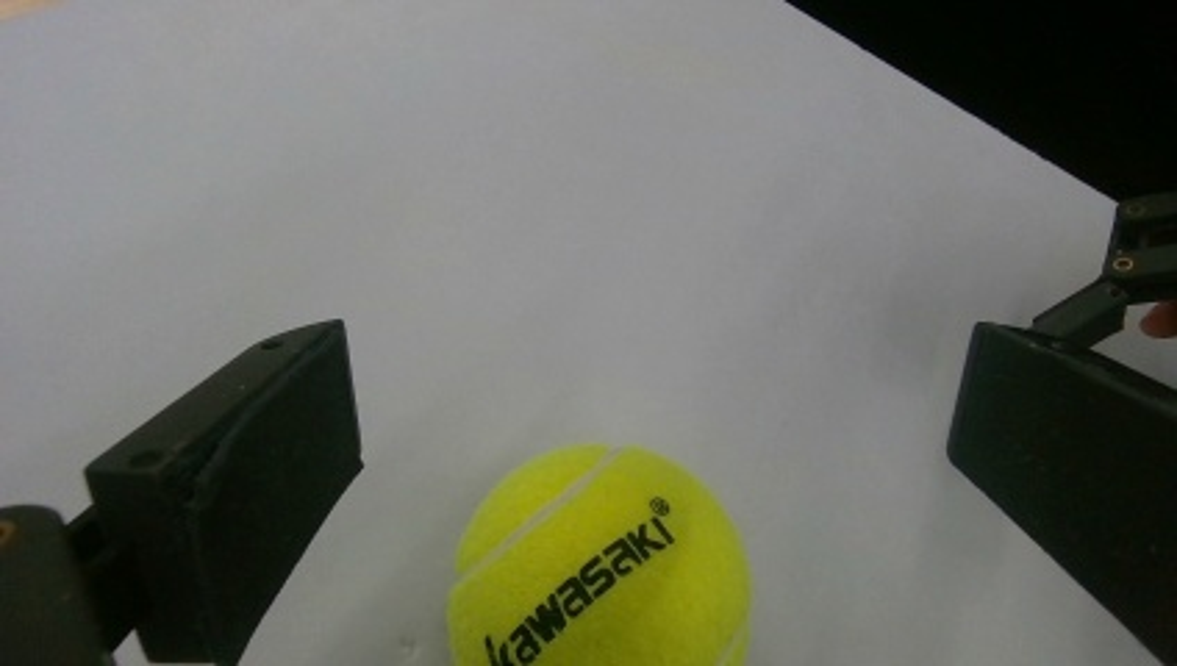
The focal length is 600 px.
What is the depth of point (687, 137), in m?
0.279
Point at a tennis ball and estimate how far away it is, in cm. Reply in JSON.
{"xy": [603, 584], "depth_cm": 10.7}
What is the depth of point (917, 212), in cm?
29.4
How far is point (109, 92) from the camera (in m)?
0.211
